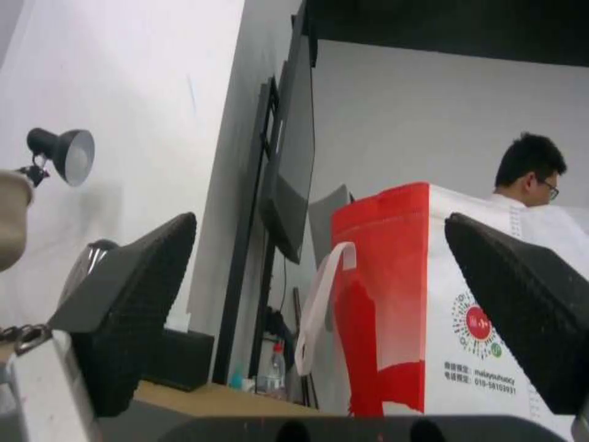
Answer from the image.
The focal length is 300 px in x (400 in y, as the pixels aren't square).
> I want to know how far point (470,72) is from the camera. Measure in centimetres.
Roughly 289.0 centimetres from the viewpoint.
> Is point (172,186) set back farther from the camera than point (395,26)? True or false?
false
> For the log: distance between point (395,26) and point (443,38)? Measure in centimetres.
Around 47.4 centimetres.
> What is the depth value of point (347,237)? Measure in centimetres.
It's 34.8 centimetres away.
